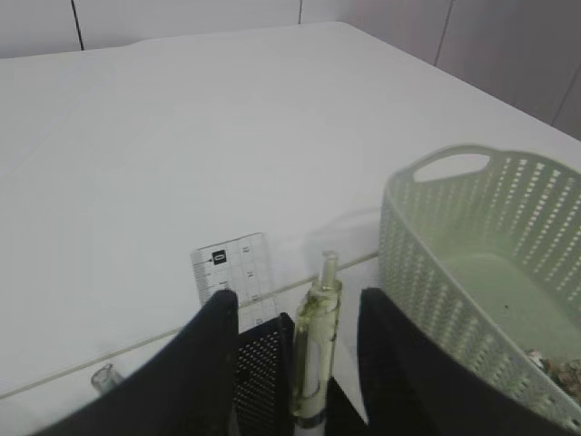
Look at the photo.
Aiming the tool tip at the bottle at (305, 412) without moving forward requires three millimetres to the right and fifty-eight millimetres down.
